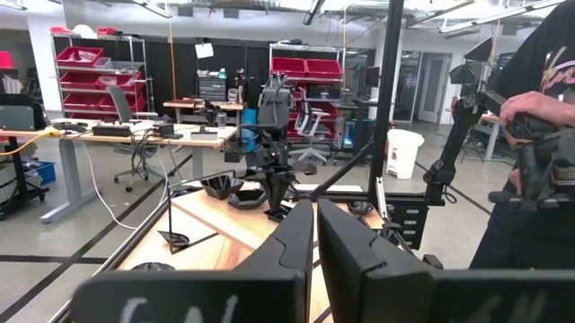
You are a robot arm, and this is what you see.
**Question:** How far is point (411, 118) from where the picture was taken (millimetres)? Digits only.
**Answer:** 5093

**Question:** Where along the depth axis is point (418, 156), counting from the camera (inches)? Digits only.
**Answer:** 164.5

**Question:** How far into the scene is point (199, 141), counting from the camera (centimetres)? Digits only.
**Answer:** 212.3

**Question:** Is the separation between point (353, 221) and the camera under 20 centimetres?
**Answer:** yes

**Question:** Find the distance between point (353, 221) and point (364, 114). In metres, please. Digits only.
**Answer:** 4.228

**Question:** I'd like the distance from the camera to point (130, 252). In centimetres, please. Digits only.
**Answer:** 71.6

